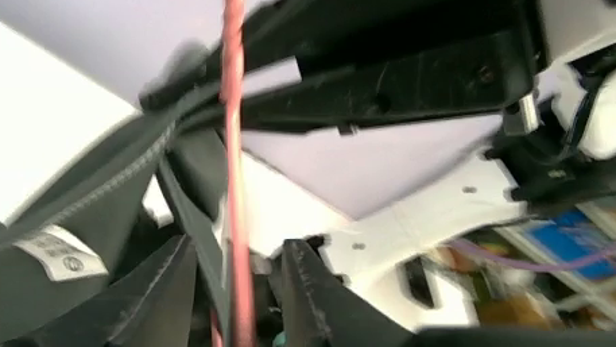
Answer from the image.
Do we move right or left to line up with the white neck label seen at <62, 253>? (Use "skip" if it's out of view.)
left
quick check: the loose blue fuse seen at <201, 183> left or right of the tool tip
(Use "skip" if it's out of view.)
skip
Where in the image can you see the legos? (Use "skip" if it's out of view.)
skip
